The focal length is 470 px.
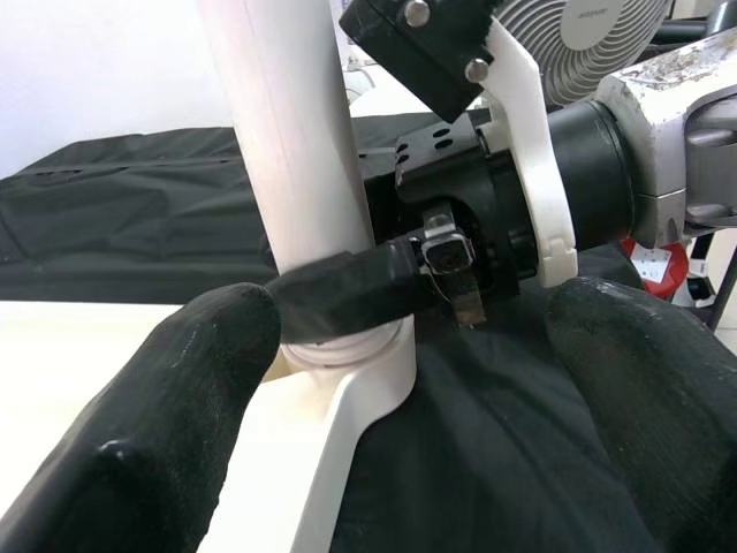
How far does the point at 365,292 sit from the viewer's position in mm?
136

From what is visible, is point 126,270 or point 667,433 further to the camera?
point 126,270

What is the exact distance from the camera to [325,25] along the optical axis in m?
0.14

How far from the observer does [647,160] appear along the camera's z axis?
0.422ft

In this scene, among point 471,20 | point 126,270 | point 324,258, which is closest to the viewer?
point 471,20

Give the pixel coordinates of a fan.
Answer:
(576, 35)

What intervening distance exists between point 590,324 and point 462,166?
66 mm

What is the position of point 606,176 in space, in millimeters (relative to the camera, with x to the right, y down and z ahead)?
(69, -30, 135)

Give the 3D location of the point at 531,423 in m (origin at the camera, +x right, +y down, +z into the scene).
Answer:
(0.062, 0.055, 0.180)

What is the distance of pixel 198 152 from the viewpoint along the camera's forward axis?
0.50 meters

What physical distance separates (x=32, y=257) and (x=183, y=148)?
0.22 meters

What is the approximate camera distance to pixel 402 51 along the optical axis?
118mm

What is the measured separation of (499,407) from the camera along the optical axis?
188 mm

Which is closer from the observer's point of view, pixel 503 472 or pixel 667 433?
pixel 667 433

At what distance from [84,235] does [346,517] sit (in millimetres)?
321

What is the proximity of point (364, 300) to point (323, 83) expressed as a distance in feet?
0.23

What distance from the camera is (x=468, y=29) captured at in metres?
0.11

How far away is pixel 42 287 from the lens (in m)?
0.31
